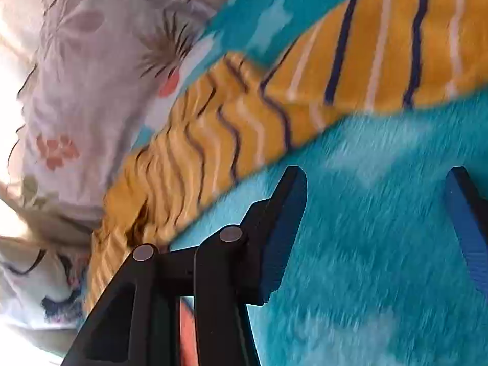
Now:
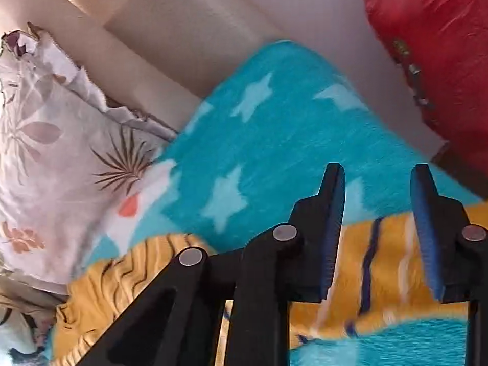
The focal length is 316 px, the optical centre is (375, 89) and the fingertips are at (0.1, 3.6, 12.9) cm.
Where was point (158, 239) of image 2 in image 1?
[198, 82]
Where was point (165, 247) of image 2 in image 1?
[206, 88]
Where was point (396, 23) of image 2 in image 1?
out of view
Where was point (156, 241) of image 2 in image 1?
[196, 85]
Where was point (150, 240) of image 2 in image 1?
[191, 87]
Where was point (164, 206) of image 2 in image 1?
[206, 62]
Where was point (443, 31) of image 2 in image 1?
out of view
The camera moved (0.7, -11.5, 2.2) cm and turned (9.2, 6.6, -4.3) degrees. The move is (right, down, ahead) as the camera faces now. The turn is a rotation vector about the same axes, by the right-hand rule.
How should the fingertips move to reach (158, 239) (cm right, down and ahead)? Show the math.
In image 1: (198, 82)
Lens distortion: too large to triangulate
Depth by eye ≈ 21.2 cm
Right of the camera ≈ -19.8 cm
Down from the camera ≈ 13.6 cm
Offset = (right, down, depth) - fingertips = (-19.8, 13.6, 21.2) - (0.1, 3.6, 12.9) = (-19.9, 10.0, 8.3) cm
Between the fingers? no
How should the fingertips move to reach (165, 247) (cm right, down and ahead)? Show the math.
In image 1: (206, 88)
Lens distortion: too large to triangulate
Depth by eye ≈ 20.4 cm
Right of the camera ≈ -18.4 cm
Down from the camera ≈ 13.8 cm
Offset = (right, down, depth) - fingertips = (-18.4, 13.8, 20.4) - (0.1, 3.6, 12.9) = (-18.5, 10.2, 7.5) cm
Between the fingers? no
